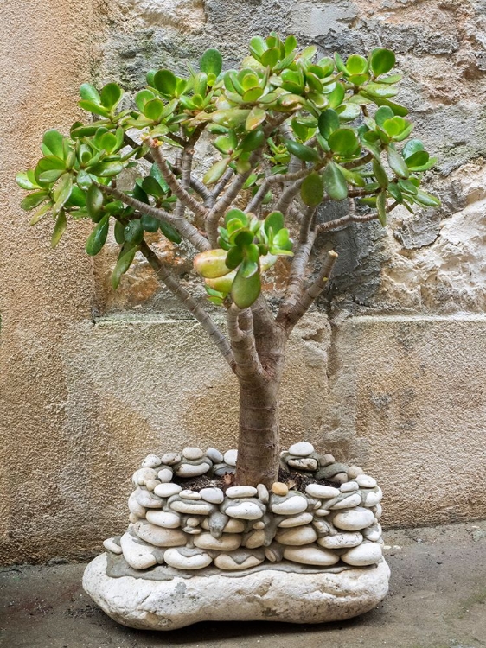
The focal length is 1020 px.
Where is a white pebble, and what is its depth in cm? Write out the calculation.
Location: (363, 555)
Edges: (342, 559), (380, 550)
Apparent size = √((380 − 342)² + (559 − 550)²) = 39 px
Physical size ≈ 5.6 cm
Depth = focal length × physical size ÷ apparent size = 1020 × 5.6 ÷ 39 = 146.5 cm
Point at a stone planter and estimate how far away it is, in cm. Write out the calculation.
Location: (244, 543)
Edges: (88, 567), (379, 533)
Apparent size = √((379 − 88)² + (567 − 533)²) = 293 px
Physical size ≈ 40.7 cm
Depth = focal length × physical size ÷ apparent size = 1020 × 40.7 ÷ 293 = 141.7 cm
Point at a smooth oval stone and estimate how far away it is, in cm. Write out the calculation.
Location: (311, 555)
Edges: (284, 552), (338, 559)
Apparent size = √((338 − 284)² + (559 − 552)²) = 54 px
Physical size ≈ 7.6 cm
Depth = focal length × physical size ÷ apparent size = 1020 × 7.6 ÷ 54 = 143.6 cm
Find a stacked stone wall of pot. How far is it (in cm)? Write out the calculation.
Location: (249, 514)
Edges: (104, 543), (379, 514)
Apparent size = √((379 − 104)² + (543 − 514)²) = 277 px
Physical size ≈ 38.6 cm
Depth = focal length × physical size ÷ apparent size = 1020 × 38.6 ÷ 277 = 142.1 cm
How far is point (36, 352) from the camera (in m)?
1.629
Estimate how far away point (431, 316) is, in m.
1.782
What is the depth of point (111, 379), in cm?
165.0
